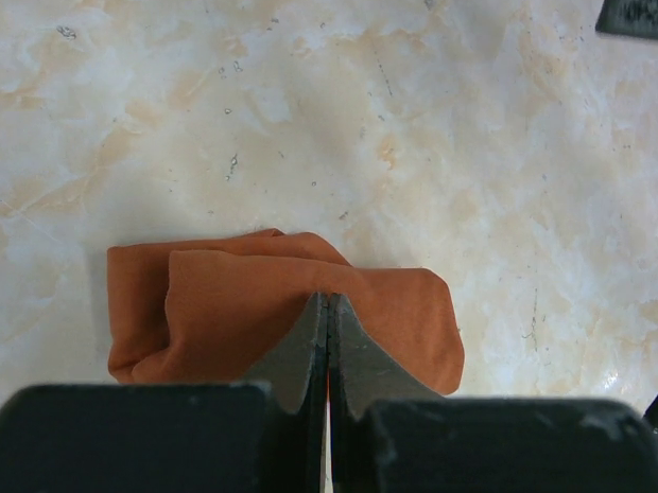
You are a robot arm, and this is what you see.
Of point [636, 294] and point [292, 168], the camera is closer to point [292, 168].
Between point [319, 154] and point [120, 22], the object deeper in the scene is point [319, 154].
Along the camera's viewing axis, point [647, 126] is 31 cm out.
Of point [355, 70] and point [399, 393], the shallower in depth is point [399, 393].
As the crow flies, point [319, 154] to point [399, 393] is 13 cm.
